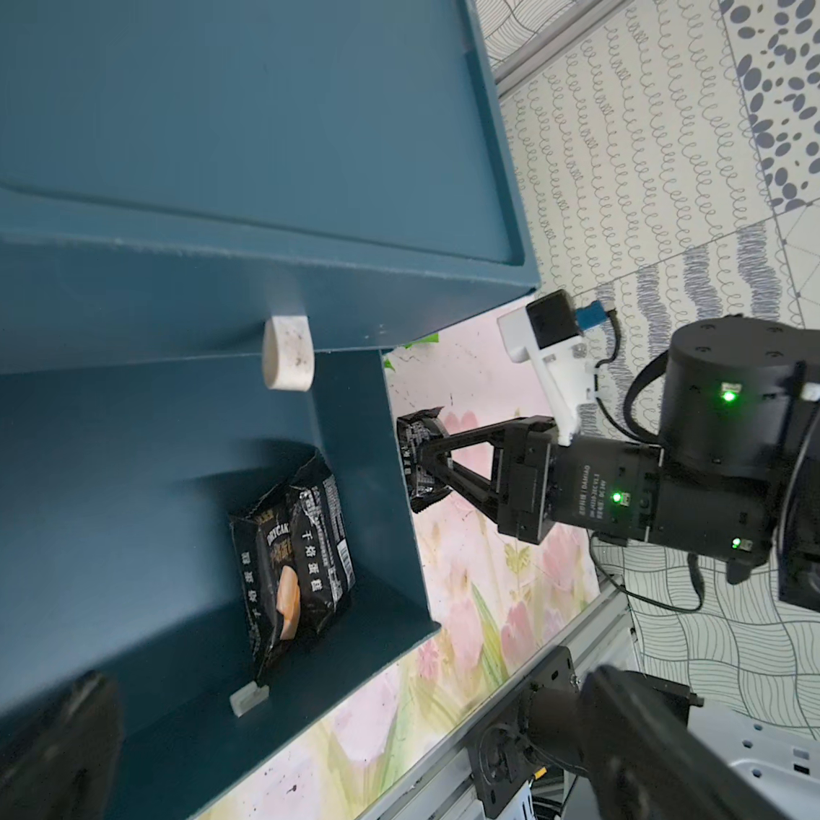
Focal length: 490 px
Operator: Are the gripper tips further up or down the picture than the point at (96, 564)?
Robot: Down.
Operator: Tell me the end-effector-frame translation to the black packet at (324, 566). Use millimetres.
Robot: Left 13 mm, down 85 mm, forward 126 mm.
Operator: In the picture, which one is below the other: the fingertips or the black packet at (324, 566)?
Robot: The fingertips.
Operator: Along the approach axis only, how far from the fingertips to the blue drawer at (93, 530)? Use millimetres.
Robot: 109 mm.
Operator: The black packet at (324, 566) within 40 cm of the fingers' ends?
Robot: Yes.
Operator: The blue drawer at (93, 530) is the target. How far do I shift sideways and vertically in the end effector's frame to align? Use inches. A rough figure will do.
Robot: Left 4 in, down 2 in.
